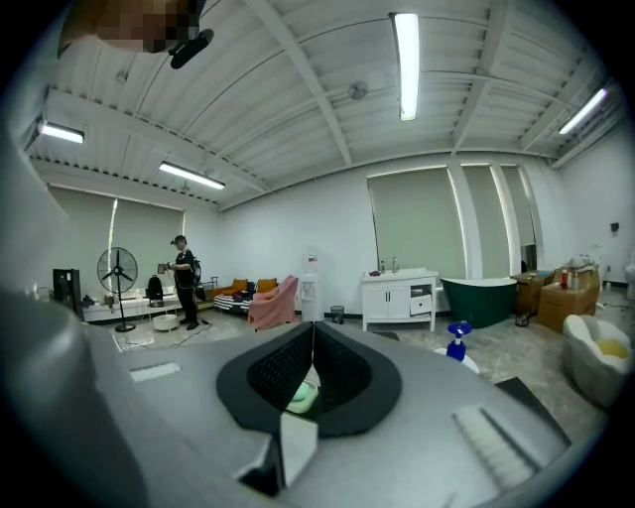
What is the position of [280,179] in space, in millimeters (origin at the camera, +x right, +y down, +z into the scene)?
(-713, -1423, 2779)

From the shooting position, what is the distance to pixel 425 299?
4.994 ft

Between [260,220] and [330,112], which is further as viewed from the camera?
[260,220]

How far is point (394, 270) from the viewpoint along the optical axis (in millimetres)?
2042

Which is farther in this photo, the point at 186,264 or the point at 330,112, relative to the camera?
the point at 186,264

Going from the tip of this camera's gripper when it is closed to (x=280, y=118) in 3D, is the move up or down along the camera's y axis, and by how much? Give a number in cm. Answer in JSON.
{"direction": "up", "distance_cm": 159.3}

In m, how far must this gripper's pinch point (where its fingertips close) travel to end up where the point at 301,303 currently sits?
2.557

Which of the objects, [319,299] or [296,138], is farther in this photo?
[319,299]

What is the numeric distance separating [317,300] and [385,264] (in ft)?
3.917

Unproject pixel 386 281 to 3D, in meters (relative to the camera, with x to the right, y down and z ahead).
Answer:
(0.864, 0.378, 1.728)

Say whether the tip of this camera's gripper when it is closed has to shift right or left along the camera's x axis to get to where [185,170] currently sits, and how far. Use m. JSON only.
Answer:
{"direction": "left", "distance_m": 1.864}

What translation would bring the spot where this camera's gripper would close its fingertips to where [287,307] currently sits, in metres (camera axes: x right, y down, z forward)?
(-0.353, 0.650, 1.677)

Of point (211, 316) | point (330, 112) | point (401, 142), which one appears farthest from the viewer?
point (211, 316)

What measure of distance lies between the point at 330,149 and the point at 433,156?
5.756 feet

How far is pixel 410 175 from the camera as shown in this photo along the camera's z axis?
2.115 meters

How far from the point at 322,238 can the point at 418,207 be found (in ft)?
5.421

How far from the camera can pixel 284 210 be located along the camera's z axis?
2.918m

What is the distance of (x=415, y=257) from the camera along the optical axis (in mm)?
2061

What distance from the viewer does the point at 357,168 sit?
240.5 centimetres

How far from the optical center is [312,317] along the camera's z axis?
218.1 cm

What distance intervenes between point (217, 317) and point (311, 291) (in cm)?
188.3

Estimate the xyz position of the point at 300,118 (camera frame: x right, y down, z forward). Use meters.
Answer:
(-0.192, -1.587, 1.456)

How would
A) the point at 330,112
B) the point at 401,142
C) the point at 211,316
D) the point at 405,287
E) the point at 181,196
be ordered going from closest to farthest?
the point at 330,112 < the point at 405,287 < the point at 401,142 < the point at 211,316 < the point at 181,196

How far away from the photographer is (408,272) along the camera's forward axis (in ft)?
6.312

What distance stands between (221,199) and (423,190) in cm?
438.1

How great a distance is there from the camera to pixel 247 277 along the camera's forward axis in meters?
3.206

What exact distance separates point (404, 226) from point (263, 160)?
2.508 m
